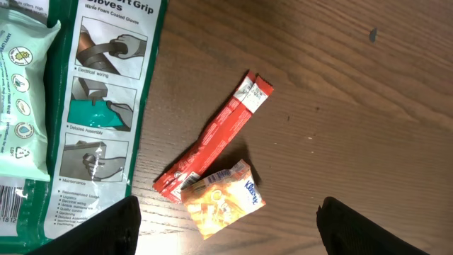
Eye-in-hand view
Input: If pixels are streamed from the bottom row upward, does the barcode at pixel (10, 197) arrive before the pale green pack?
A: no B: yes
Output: B
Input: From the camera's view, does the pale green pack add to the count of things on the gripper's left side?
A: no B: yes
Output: B
